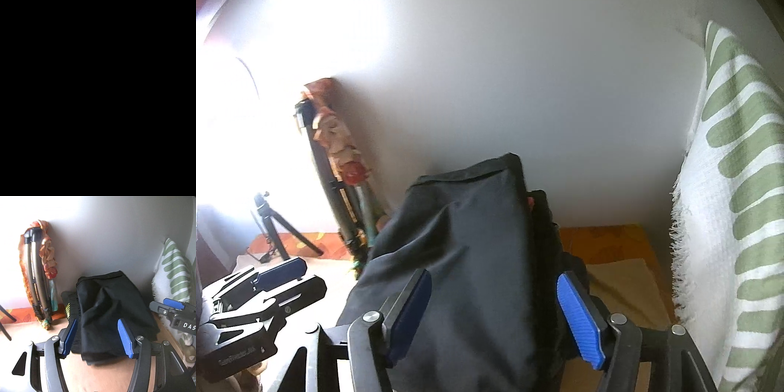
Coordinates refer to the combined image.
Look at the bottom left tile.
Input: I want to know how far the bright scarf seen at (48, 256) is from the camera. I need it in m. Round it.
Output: 0.19
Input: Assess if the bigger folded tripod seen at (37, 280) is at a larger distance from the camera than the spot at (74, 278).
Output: No.
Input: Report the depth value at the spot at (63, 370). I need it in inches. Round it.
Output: 6
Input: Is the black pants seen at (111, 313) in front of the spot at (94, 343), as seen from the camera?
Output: No.
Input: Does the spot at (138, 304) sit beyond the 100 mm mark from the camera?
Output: Yes.
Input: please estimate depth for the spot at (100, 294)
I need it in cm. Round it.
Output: 24
